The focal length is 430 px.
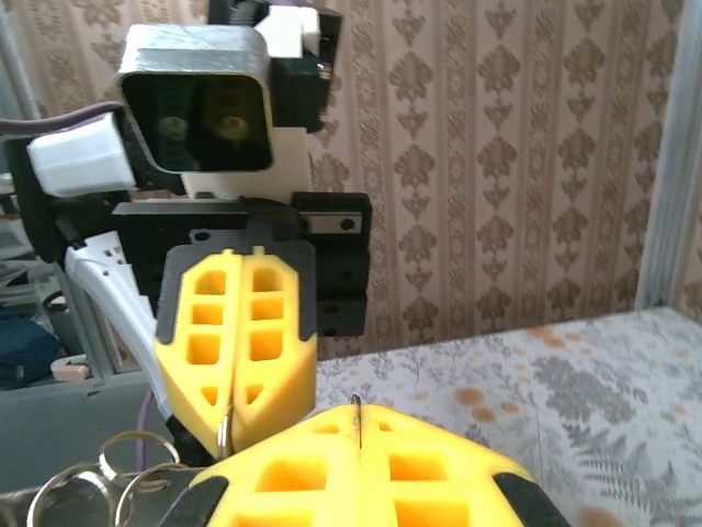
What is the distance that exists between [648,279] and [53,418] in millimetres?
1058

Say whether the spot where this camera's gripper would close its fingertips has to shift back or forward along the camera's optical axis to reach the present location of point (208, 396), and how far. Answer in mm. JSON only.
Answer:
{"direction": "forward", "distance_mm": 32}

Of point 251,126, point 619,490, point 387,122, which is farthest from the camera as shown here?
point 387,122

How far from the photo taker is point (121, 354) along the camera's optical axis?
0.745m

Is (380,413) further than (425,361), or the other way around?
(425,361)

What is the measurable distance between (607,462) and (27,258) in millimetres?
1561

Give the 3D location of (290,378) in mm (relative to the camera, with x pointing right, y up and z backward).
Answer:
(-19, -35, -129)

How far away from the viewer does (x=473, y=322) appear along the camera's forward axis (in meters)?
0.819

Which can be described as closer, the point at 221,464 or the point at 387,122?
the point at 221,464

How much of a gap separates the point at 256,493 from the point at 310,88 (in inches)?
4.59

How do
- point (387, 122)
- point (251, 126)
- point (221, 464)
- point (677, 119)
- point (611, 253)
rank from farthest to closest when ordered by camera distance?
1. point (611, 253)
2. point (677, 119)
3. point (387, 122)
4. point (251, 126)
5. point (221, 464)

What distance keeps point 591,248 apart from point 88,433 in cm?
88.5

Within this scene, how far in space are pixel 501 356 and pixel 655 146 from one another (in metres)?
0.462

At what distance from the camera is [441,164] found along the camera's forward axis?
2.312 feet

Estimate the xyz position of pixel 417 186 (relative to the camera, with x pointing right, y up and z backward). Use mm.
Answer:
(105, 128, -712)

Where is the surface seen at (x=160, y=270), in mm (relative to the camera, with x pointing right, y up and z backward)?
(-81, -3, -178)

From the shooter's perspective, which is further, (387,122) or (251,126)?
(387,122)

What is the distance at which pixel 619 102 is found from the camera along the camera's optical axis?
27.85 inches

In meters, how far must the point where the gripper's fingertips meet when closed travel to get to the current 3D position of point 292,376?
0.041

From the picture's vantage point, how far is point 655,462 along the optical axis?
1.538ft

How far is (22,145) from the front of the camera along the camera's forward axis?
0.380m

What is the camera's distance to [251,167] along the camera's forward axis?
15.2cm

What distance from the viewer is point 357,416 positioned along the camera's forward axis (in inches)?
3.26

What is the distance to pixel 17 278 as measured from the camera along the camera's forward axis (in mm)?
1173

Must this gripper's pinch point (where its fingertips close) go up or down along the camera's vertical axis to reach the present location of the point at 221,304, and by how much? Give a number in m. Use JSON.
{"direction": "up", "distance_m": 0.022}

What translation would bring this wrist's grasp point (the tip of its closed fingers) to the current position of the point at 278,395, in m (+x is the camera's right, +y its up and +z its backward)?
(-0.024, -0.004, -0.033)

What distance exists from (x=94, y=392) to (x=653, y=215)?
1020mm
